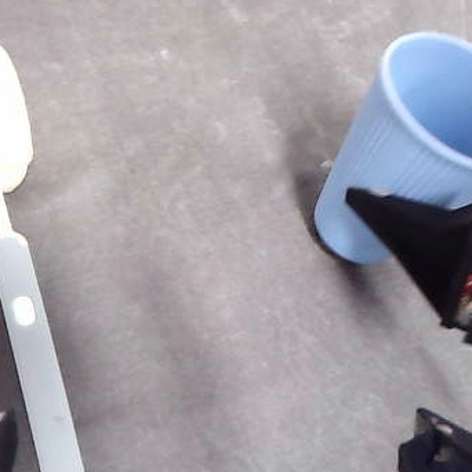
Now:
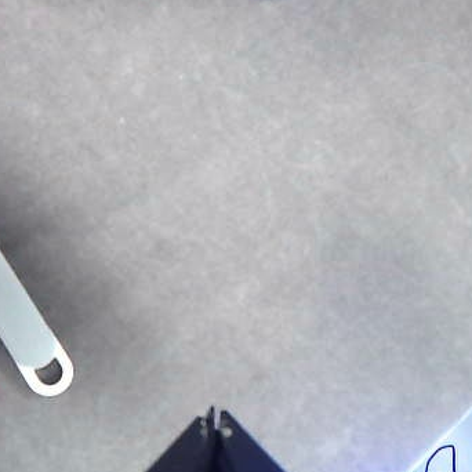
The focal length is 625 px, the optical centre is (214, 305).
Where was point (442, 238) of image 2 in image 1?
out of view
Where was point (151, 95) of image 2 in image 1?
[235, 321]
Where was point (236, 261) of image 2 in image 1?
out of view
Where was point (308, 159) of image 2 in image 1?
[359, 409]
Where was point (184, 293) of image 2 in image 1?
out of view
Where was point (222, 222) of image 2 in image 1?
[272, 448]
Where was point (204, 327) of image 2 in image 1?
out of view
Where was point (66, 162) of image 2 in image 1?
[150, 360]
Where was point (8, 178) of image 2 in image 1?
[98, 363]
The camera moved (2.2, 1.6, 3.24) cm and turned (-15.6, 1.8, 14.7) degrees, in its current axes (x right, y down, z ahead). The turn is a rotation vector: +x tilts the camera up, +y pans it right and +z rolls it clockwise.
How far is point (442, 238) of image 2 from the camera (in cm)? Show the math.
In image 1: out of view, so can't triangulate
Estimated depth ≈ 32.2 cm
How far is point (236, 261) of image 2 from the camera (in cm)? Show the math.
In image 1: out of view, so can't triangulate
Estimated depth ≈ 29.6 cm
